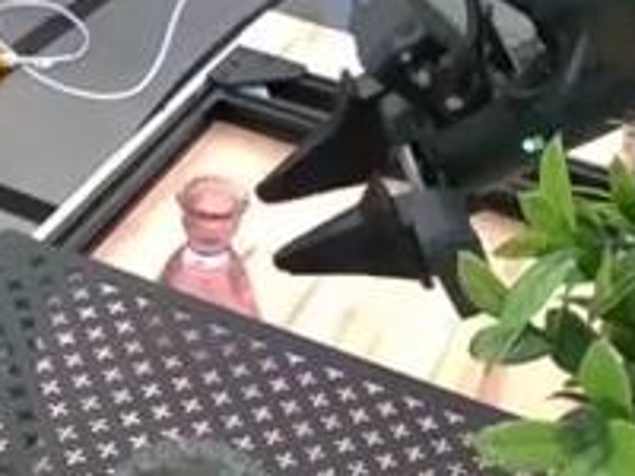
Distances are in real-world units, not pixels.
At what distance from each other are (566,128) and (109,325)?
0.228 meters

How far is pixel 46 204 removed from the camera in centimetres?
206.3

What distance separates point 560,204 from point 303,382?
0.152 meters

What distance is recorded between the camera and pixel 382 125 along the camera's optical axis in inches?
20.94

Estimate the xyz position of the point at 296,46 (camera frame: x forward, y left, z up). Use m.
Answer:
(0.883, 0.017, 0.158)

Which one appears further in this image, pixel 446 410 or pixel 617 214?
pixel 446 410

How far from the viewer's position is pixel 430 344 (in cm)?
61.8

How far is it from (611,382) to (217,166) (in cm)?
52.7

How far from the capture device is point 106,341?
0.389 meters

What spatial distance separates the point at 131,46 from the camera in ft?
8.573

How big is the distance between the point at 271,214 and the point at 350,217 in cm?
22.0

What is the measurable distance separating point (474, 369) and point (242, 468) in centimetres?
38.8

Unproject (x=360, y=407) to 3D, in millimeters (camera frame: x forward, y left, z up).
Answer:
(380, -16, -64)

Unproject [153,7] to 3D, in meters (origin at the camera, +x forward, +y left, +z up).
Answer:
(2.778, 0.427, 0.595)

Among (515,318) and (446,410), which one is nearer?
(515,318)

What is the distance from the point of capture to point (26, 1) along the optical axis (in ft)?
8.885

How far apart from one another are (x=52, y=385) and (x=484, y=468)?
0.159 meters

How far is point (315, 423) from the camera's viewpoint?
14.57 inches

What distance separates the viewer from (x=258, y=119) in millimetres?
774

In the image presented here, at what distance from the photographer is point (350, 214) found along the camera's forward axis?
487 millimetres
